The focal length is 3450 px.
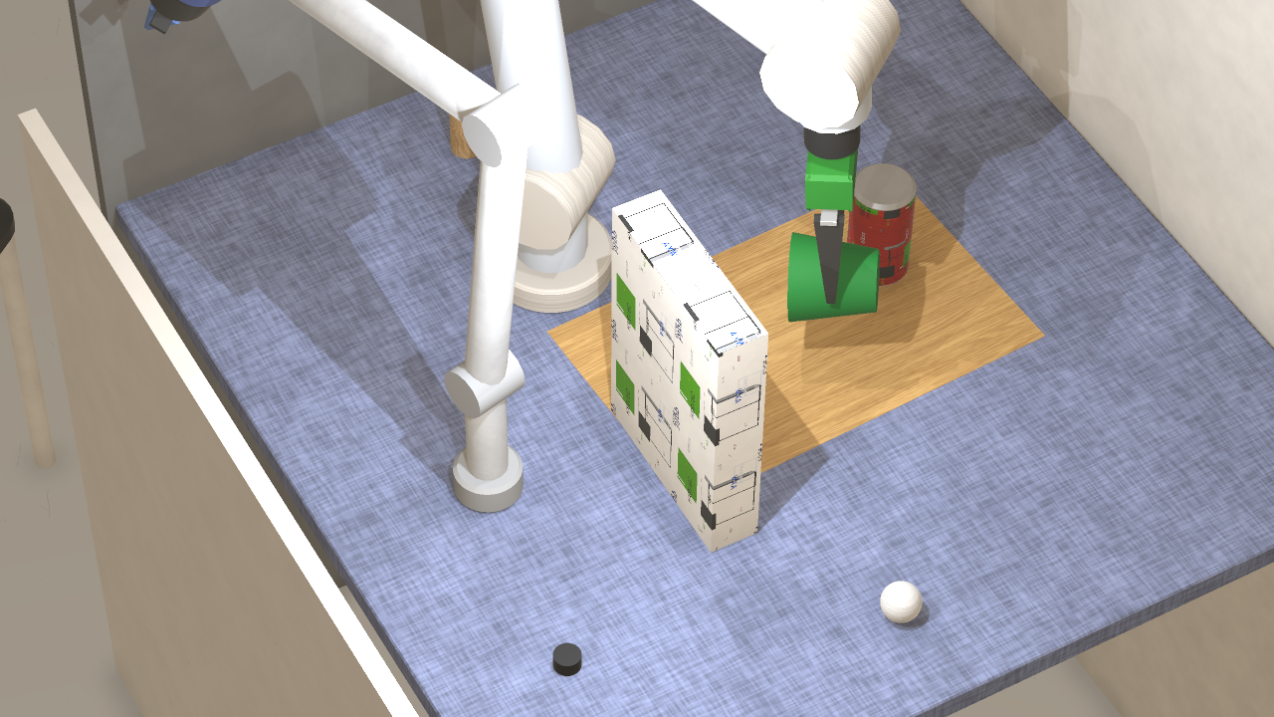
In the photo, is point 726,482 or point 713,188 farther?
point 713,188

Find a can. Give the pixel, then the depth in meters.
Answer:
(884, 217), 3.492 meters

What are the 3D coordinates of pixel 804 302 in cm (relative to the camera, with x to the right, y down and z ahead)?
(16.4, -5.5, 337.8)

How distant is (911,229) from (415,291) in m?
0.515

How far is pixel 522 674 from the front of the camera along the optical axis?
3247 mm

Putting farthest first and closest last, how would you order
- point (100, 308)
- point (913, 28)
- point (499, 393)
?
point (913, 28), point (100, 308), point (499, 393)

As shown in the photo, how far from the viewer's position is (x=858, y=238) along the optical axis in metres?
3.530

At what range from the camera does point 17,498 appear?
173.37 inches

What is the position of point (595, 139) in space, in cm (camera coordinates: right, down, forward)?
(-4.2, -22.0, 347.4)

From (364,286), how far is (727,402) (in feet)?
1.786

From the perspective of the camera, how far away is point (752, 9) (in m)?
3.140

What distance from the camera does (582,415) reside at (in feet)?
11.342

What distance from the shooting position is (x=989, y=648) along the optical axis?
3271mm

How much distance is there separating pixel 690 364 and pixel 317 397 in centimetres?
45.9

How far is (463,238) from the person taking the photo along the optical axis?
3.615 metres

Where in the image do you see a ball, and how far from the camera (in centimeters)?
[901, 601], 326.2 centimeters

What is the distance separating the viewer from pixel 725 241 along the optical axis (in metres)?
3.616

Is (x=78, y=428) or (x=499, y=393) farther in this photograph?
(x=78, y=428)

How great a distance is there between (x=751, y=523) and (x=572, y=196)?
0.377 metres
